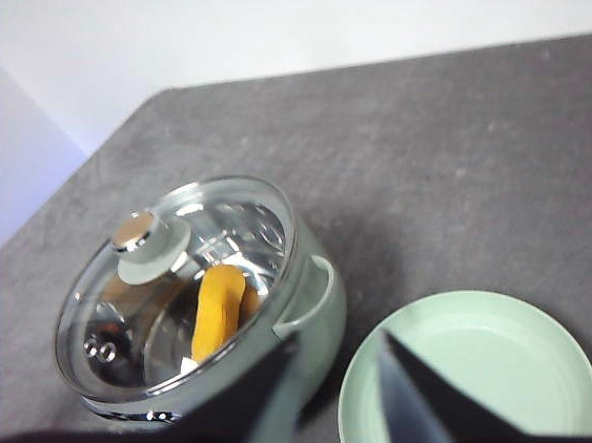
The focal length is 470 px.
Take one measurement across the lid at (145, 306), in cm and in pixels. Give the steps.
Real size: about 24.1 cm
Endpoints: (68, 382), (271, 185)
Size in pixels = sqrt((271 - 68)^2 + (382 - 185)^2) = 283 px
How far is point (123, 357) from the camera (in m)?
0.445
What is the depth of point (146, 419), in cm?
35.2
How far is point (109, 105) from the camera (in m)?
1.264
